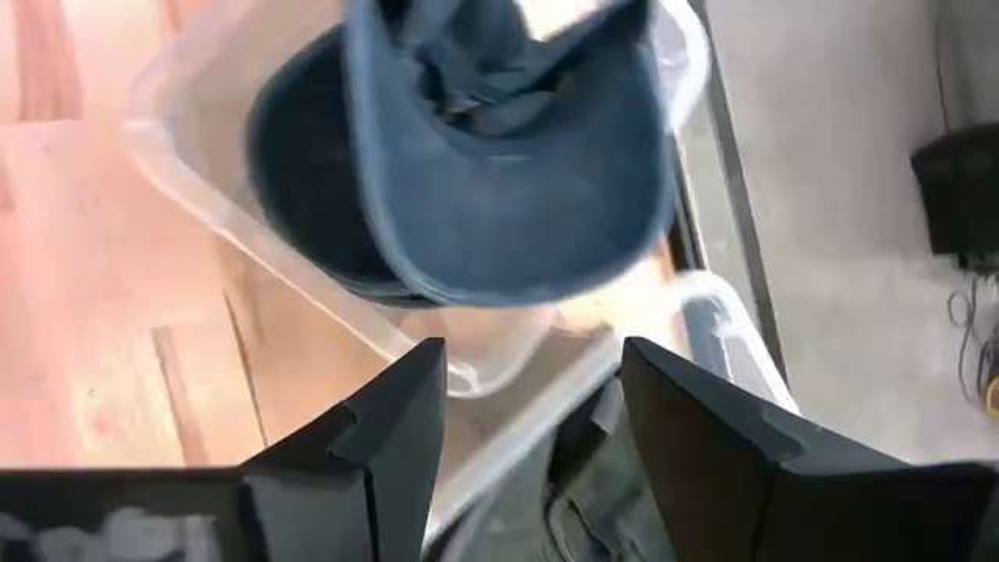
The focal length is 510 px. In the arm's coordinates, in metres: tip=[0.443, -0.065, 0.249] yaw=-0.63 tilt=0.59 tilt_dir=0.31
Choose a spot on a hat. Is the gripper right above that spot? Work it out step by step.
Hat: at (515, 172)
Where the gripper would land: (374, 345)
Offset right in the image ≈ 0.045 m
Offset up in the image ≈ 0.086 m
Image right, in the arm's axes = (cos(yaw), sin(yaw)) = (cos(-0.63), sin(-0.63)) = (0.808, -0.589)
Image up, in the arm's axes = (-sin(yaw), cos(yaw)) = (0.589, 0.808)
Move = offset right * image right + offset up * image up = 0.045 * (0.808, -0.589) + 0.086 * (0.589, 0.808) = (0.087, 0.043) m
Goal = tip + move = (0.443, -0.065) + (0.087, 0.043) = (0.530, -0.022) m
Length of the move = sqrt(0.087^2 + 0.043^2) = 0.097 m
Lined up (within 0.02 m)? 0.097 >= 0.02, so no
